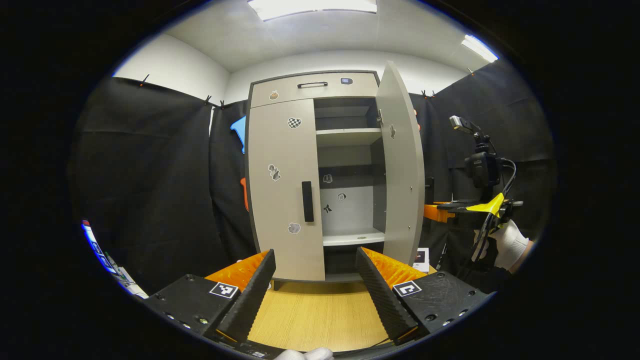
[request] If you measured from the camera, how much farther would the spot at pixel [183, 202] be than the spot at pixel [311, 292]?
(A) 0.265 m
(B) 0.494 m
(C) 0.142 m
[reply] (C)
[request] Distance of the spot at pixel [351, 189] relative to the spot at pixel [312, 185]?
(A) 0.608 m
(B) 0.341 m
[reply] (B)
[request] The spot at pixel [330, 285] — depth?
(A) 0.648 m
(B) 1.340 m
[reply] (A)
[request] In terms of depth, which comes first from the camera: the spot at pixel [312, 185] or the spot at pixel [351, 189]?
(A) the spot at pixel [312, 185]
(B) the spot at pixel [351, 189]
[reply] (A)
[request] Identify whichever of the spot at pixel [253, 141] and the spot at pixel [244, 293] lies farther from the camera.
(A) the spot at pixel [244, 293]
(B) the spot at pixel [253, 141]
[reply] (B)
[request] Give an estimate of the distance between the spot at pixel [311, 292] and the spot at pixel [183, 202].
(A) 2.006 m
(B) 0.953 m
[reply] (B)
